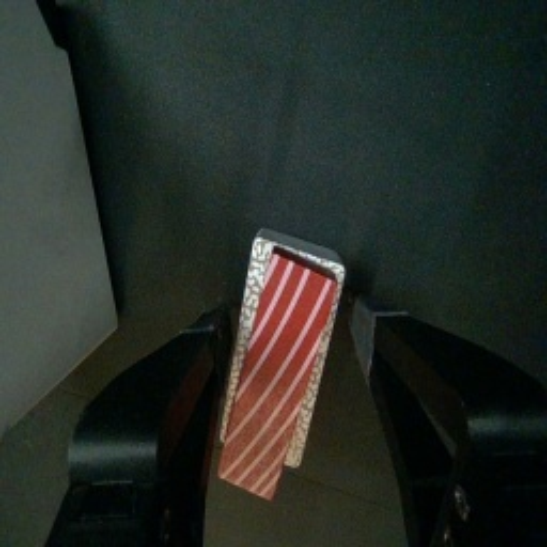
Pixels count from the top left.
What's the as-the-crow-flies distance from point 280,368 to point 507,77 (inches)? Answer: About 5in, straight-line.
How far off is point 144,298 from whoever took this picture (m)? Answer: I'd estimate 0.17m.
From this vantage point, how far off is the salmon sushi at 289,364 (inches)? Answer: Maybe 5in.
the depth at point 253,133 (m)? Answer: The camera is 0.15m from point 253,133.
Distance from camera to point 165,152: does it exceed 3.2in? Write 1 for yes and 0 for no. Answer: 1
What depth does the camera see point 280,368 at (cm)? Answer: That's 13cm.
